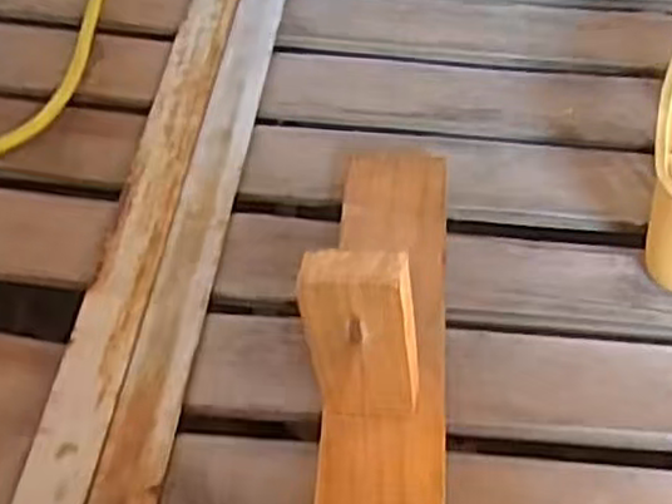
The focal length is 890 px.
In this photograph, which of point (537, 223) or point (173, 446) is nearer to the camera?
point (173, 446)

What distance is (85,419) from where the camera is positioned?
450 millimetres

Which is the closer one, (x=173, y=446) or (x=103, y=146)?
(x=173, y=446)

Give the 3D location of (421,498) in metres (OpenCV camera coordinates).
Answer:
(0.039, 0.112, 0.392)

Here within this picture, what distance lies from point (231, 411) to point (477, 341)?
0.134 meters

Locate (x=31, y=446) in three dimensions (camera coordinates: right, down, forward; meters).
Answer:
(-0.148, 0.097, 0.442)

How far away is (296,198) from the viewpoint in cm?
54.0

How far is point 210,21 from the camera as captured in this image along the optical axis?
0.642 metres

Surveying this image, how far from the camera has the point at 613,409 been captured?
0.434 m

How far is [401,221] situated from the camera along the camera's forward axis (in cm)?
49.3

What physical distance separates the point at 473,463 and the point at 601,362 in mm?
89

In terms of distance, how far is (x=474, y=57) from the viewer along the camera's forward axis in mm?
628

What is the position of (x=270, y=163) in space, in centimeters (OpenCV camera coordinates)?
(-4.0, -5.3, 55.7)

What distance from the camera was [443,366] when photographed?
0.441 meters

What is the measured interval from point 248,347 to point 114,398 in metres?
0.072

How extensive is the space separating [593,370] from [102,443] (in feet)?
0.823

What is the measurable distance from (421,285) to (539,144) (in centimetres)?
15.5

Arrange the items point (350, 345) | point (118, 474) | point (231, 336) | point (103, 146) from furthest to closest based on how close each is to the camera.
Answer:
1. point (103, 146)
2. point (231, 336)
3. point (118, 474)
4. point (350, 345)

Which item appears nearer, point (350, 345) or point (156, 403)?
point (350, 345)

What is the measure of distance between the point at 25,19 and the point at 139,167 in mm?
173

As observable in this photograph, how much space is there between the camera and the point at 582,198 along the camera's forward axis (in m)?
0.526

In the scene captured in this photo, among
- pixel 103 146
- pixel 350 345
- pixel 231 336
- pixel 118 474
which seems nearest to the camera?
pixel 350 345

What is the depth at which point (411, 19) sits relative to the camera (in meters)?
0.650
